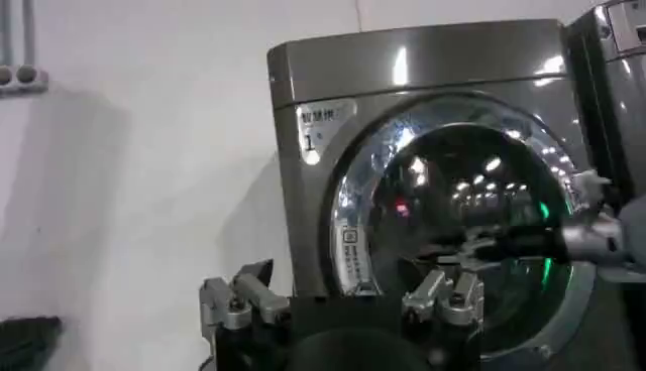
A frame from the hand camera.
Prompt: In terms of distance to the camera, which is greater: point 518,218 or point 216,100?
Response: point 216,100

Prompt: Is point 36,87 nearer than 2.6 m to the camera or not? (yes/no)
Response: yes

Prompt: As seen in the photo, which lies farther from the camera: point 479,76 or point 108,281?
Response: point 108,281

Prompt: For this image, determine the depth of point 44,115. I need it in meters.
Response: about 1.31 m

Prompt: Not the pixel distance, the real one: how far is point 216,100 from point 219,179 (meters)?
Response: about 0.34 m

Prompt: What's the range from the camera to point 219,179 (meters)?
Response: about 1.32 m

